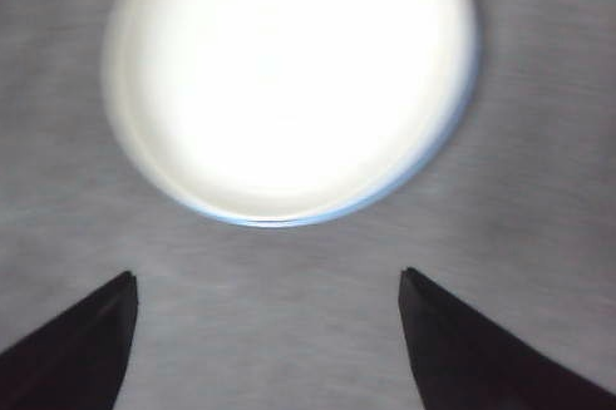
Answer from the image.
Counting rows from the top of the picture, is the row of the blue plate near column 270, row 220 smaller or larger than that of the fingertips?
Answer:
Smaller
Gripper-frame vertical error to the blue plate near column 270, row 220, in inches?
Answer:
2.9 inches down
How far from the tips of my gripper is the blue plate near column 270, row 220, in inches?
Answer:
7.3 inches
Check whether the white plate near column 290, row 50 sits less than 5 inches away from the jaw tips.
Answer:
No
